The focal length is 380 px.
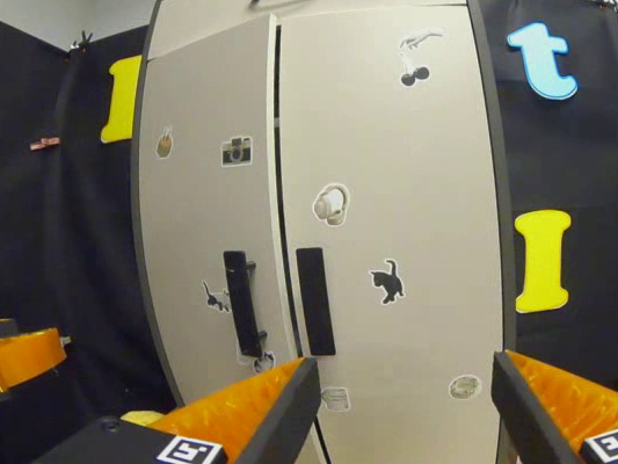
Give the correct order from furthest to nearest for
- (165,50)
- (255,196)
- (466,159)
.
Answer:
1. (165,50)
2. (255,196)
3. (466,159)

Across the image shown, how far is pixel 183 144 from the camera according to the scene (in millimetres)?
495

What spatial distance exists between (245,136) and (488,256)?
34.5cm

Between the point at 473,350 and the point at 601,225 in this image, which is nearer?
the point at 473,350

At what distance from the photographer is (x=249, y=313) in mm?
453

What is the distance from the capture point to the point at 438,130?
40.8 cm

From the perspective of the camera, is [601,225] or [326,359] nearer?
[326,359]

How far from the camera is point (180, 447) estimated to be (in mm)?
79

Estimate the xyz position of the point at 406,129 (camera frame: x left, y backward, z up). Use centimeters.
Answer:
(-11.5, -41.9, 14.0)

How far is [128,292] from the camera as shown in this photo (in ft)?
3.363

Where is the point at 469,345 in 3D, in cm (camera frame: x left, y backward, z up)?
(-19.2, -41.9, -16.7)

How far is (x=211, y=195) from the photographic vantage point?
1.579 feet

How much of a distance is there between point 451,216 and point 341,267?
15.1cm

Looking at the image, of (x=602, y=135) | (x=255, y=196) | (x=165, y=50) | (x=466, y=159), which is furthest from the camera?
(x=602, y=135)

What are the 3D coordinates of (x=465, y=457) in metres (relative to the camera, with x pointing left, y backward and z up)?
(-0.208, -0.441, -0.406)

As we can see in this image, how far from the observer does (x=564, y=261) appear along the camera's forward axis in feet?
2.748

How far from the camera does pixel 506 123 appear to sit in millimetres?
841

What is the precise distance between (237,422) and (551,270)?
1.004 metres

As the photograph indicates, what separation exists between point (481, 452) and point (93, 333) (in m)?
1.120

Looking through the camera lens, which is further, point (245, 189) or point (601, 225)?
point (601, 225)

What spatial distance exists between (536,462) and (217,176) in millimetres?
468

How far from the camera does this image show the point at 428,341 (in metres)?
0.433

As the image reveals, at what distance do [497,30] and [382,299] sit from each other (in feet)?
3.127
